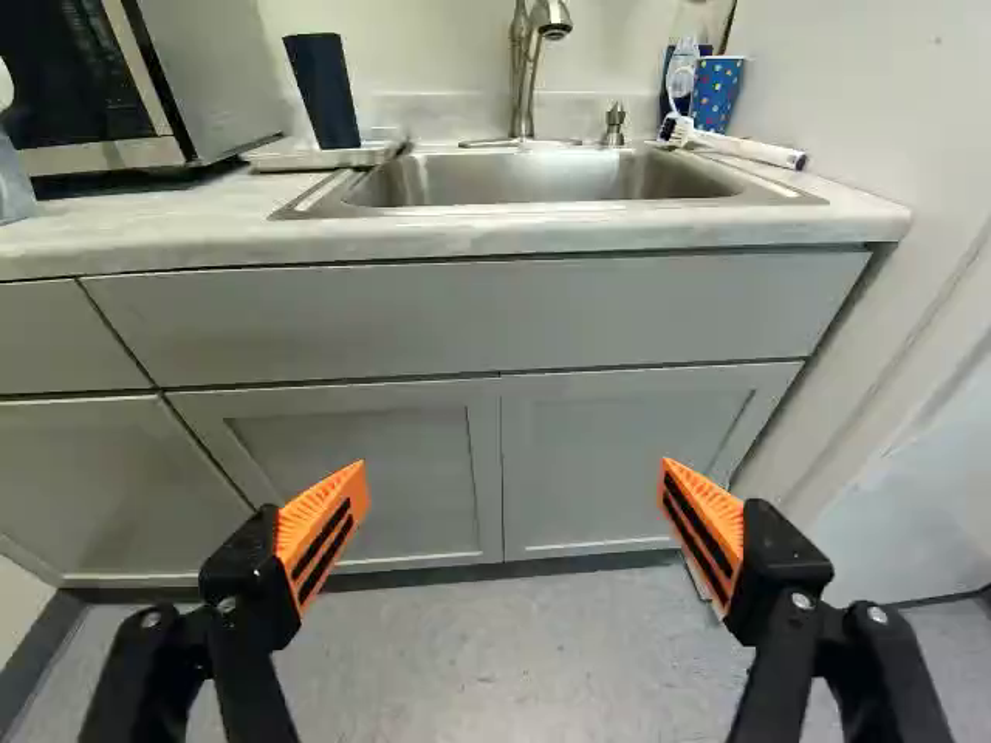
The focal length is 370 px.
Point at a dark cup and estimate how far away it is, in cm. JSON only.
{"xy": [318, 62], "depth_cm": 55.2}
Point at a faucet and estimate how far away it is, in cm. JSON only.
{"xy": [548, 19], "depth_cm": 51.5}
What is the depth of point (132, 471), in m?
0.576
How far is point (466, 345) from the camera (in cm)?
47.4
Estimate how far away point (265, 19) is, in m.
0.693
